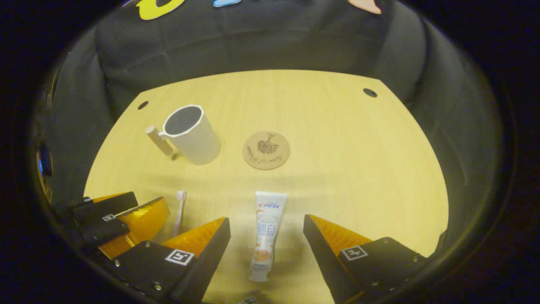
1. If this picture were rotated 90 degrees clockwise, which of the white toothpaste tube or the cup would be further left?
the white toothpaste tube
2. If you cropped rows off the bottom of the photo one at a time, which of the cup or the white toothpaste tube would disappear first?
the white toothpaste tube
